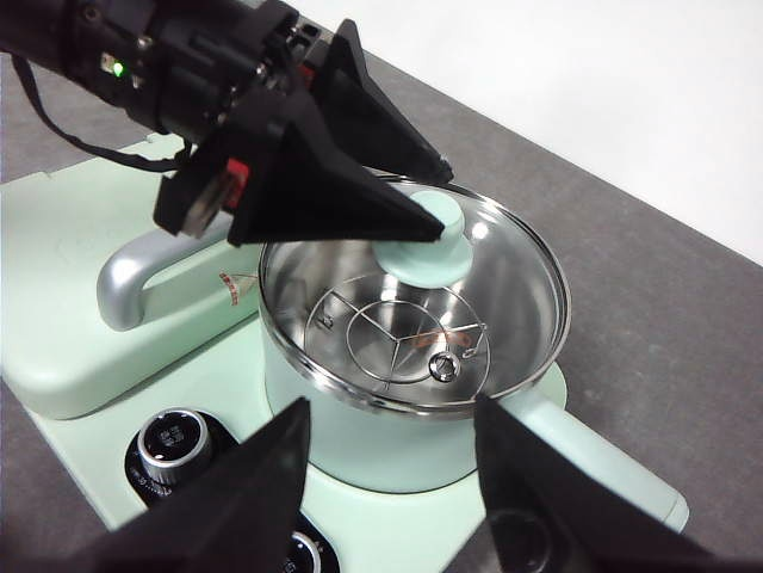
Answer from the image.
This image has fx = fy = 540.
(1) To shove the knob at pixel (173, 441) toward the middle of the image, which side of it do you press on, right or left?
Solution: Left
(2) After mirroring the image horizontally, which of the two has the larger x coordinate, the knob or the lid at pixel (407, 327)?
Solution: The knob
